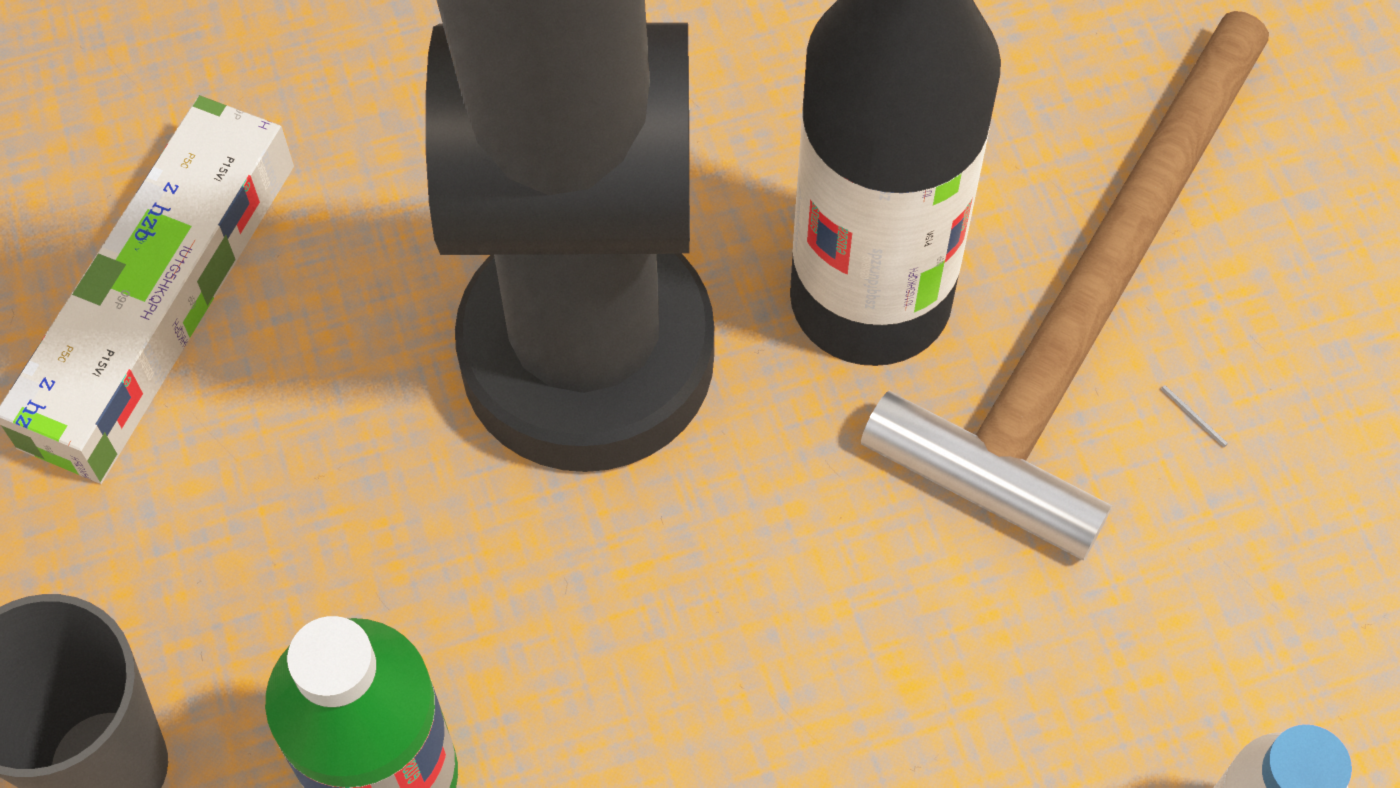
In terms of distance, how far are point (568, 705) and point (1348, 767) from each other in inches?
12.60

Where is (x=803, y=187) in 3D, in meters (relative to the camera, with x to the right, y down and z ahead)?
(0.043, -0.086, 0.914)

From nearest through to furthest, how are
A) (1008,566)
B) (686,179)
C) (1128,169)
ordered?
1. (686,179)
2. (1008,566)
3. (1128,169)

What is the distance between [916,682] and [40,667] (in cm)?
36.2

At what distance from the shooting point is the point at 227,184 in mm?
1003

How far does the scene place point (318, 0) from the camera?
109.4cm

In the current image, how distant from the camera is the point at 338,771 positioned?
810 millimetres

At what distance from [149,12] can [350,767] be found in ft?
1.50

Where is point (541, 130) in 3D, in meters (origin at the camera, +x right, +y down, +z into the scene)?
(-0.054, -0.090, 0.744)

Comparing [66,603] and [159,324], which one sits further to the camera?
[159,324]

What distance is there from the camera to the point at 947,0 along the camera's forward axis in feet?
2.62

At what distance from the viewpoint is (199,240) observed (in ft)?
3.25

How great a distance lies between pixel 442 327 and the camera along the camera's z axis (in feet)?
3.32

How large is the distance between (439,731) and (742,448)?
0.21 metres

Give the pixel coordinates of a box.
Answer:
(146, 290)

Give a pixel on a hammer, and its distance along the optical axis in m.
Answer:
[1073,324], 0.982 m

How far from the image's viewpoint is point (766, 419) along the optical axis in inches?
38.96

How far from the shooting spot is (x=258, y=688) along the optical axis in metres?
0.93
